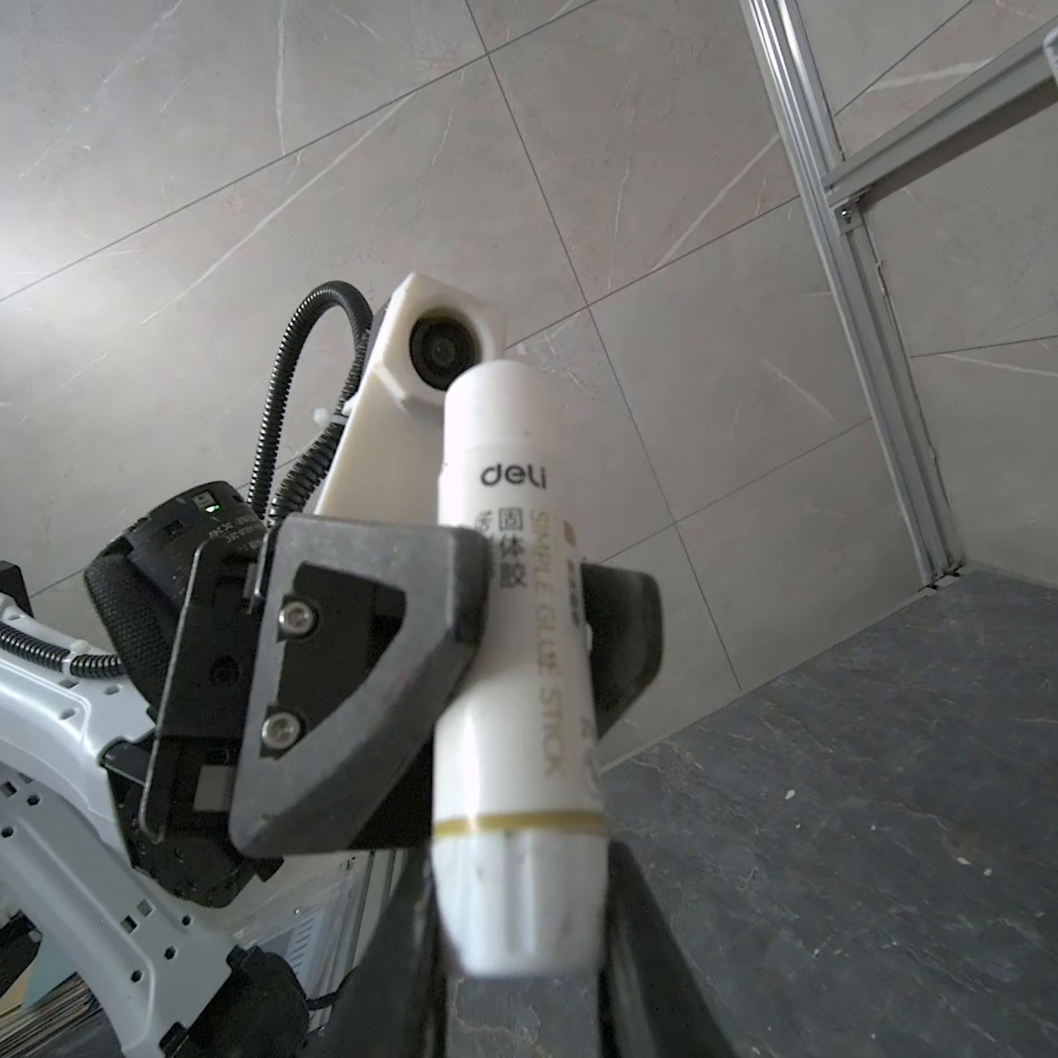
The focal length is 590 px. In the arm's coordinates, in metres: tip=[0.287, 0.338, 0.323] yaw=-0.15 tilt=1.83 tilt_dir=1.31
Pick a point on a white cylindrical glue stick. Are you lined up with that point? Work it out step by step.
White cylindrical glue stick: pixel (520, 809)
Going straight down, the gripper lands at: (520, 868)
Error right in the image ≈ 0.008 m
Error up in the image ≈ -0.015 m, after correcting for the viewing angle (in raw pixels, the point is above the landing spot)
Image right, in the arm's axes = (cos(yaw), sin(yaw)) = (cos(-0.15), sin(-0.15)) = (0.989, -0.149)
Image up, in the arm's axes = (-sin(yaw), cos(yaw)) = (0.149, 0.989)
Move = error right × image right + error up × image up = 0.008 × (0.989, -0.149) + (-0.015) × (0.149, 0.989) = (0.006, -0.016) m
Goal = tip + move = (0.287, 0.338) + (0.006, -0.016) = (0.293, 0.322) m
Length of the move = √(0.006² + (-0.016)²) = 0.017 m
Lined up (within 0.02 m)? 0.017 < 0.02, so yes
